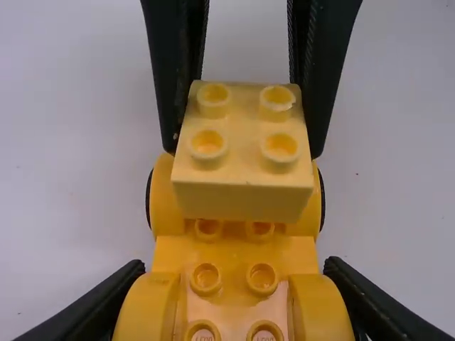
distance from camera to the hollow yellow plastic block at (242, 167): 6.8 cm.
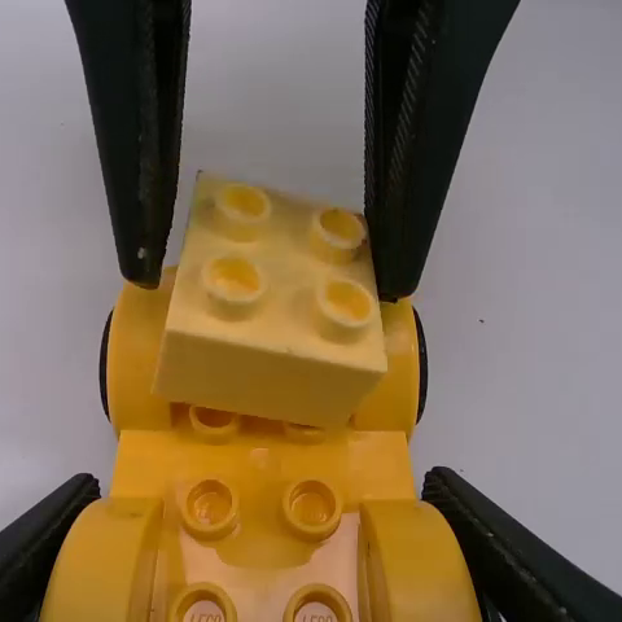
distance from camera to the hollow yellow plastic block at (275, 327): 7.3 cm.
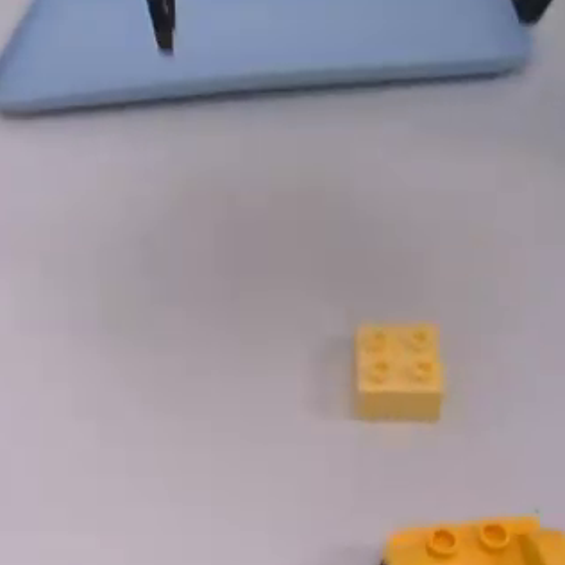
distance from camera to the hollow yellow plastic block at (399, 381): 26.9 cm.
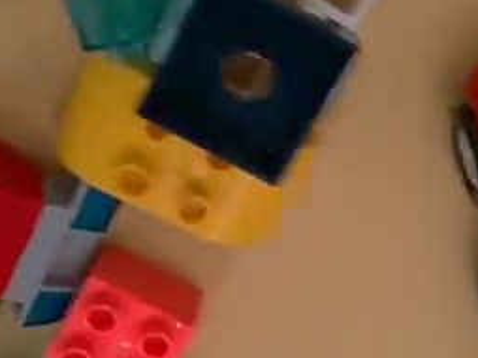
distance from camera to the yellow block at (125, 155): 18.4 cm.
